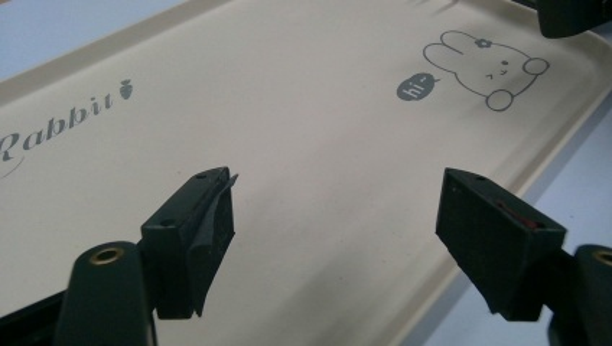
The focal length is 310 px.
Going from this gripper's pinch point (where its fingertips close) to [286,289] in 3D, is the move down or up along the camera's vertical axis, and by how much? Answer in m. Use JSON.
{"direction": "down", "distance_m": 0.044}

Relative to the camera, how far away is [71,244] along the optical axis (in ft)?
0.49

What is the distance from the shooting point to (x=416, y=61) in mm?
216

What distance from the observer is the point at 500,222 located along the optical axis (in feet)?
0.24

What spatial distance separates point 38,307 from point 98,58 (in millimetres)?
222

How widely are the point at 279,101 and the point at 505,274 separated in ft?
0.52

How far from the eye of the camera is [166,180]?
169 mm

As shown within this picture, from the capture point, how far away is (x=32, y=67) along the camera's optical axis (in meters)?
0.21

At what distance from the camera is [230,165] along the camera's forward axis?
173 mm

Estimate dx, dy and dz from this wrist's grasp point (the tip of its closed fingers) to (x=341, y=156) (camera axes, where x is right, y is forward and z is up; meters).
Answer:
(0.010, 0.061, 0.016)

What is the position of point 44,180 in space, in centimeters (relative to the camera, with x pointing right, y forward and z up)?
(-14.4, 17.1, -0.5)

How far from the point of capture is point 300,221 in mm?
153

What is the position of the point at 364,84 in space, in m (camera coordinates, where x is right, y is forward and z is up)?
(0.039, 0.205, 0.058)

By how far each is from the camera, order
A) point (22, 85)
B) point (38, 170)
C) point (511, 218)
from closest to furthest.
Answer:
point (511, 218), point (38, 170), point (22, 85)

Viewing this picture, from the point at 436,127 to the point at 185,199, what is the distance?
0.15 m

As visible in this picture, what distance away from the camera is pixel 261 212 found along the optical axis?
0.16m

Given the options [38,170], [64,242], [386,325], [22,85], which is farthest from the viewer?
[22,85]

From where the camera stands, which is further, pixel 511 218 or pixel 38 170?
pixel 38 170

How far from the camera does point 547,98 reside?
0.19 meters

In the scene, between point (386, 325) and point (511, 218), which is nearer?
point (511, 218)

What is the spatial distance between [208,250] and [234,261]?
0.07 m

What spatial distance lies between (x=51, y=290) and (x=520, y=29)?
329mm

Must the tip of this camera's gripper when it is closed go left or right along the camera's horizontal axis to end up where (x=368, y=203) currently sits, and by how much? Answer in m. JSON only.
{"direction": "right", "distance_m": 0.021}

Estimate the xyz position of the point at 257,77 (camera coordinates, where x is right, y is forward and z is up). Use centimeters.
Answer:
(-3.2, 21.2, 6.5)

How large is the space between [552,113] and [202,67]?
0.23 m

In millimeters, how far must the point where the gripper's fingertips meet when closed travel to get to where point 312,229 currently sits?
44

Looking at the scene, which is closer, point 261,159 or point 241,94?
point 261,159
